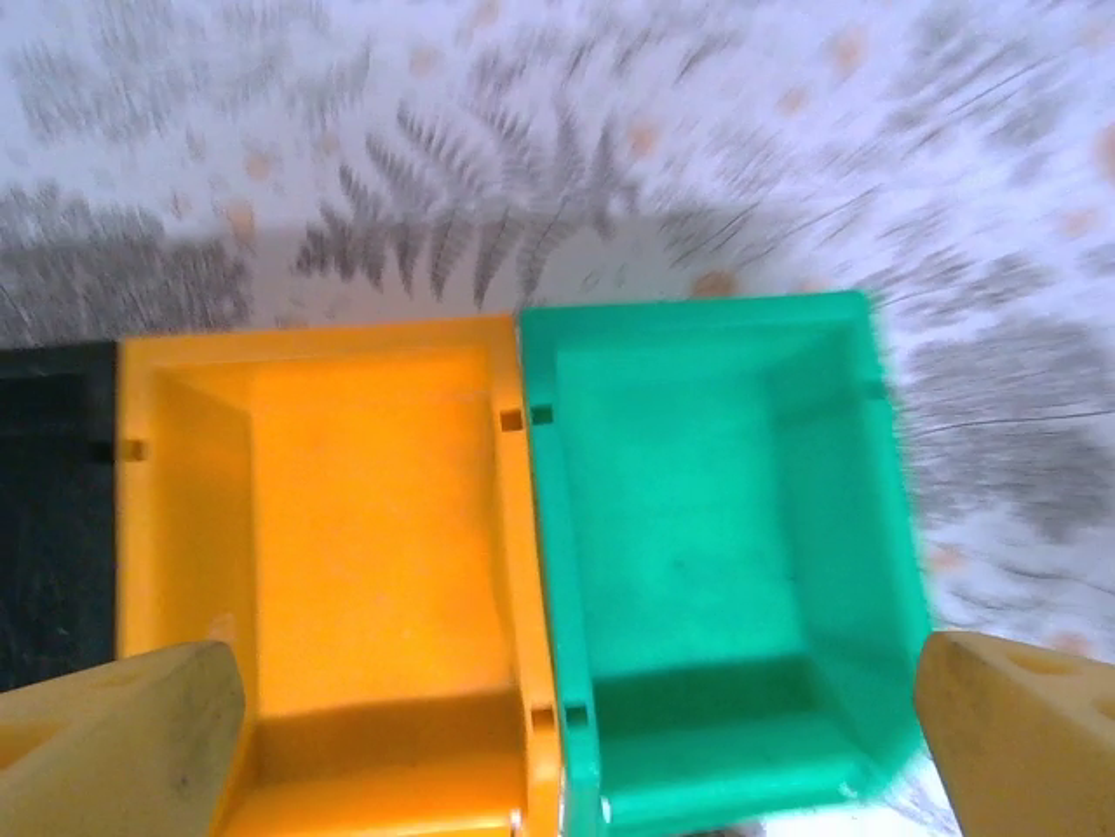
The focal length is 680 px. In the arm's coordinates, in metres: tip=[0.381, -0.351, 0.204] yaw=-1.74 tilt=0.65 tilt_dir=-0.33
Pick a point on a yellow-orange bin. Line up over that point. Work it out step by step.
Yellow-orange bin: at (326, 504)
Where the gripper would land: (531, 604)
Gap right in the image ~ -0.078 m
Gap up in the image ~ 0.035 m
Image right, in the arm's axes = (cos(yaw), sin(yaw)) = (cos(-1.74), sin(-1.74)) = (-0.168, -0.986)
Image up, in the arm's axes = (-sin(yaw), cos(yaw)) = (0.986, -0.168)
Move = gap right * image right + gap up * image up = -0.078 * (-0.168, -0.986) + 0.035 * (0.986, -0.168) = (0.048, 0.071) m
Goal = tip + move = (0.381, -0.351) + (0.048, 0.071) = (0.429, -0.280) m
Length of the move = sqrt(0.048**2 + 0.071**2) = 0.086 m
Lined up before moving (within 0.02 m)? 0.086 >= 0.02, so no
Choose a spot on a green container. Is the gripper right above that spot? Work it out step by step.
Green container: at (737, 600)
Where the gripper would land: (531, 604)
Gap right in the image ~ 0.090 m
Gap up in the image ~ -0.006 m
Image right, in the arm's axes = (cos(yaw), sin(yaw)) = (cos(-1.74), sin(-1.74)) = (-0.168, -0.986)
Image up, in the arm's axes = (-sin(yaw), cos(yaw)) = (0.986, -0.168)
Move = gap right * image right + gap up * image up = 0.090 * (-0.168, -0.986) + (-0.006) * (0.986, -0.168) = (-0.021, -0.088) m
Goal = tip + move = (0.381, -0.351) + (-0.021, -0.088) = (0.360, -0.439) m
Length of the move = sqrt((-0.021)**2 + (-0.088)**2) = 0.090 m
Lined up (within 0.02 m)? 0.090 >= 0.02, so no
